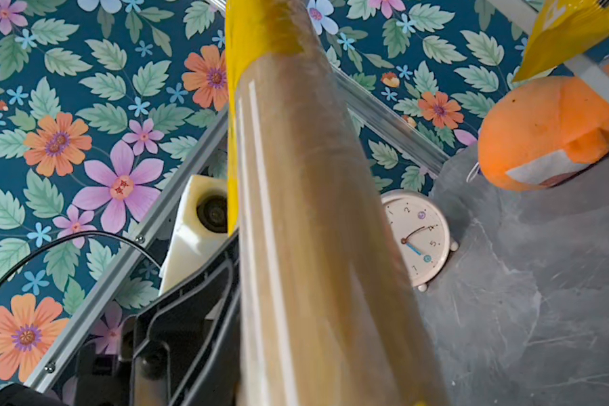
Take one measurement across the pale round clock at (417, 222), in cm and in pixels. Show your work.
Real size ~ 11.5 cm
Opposite edges: (404, 191), (437, 272)
Apparent size = sqrt((437 - 404)**2 + (272 - 191)**2) = 87 px
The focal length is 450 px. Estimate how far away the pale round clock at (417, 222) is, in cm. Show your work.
Depth = focal length * real size / apparent size = 450 * 11.5 / 87 = 59.5 cm
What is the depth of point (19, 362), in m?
0.669
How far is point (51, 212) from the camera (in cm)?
71.8
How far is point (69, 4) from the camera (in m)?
0.782
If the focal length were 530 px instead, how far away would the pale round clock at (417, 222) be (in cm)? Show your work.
Depth = focal length * real size / apparent size = 530 * 11.5 / 87 = 70.1 cm
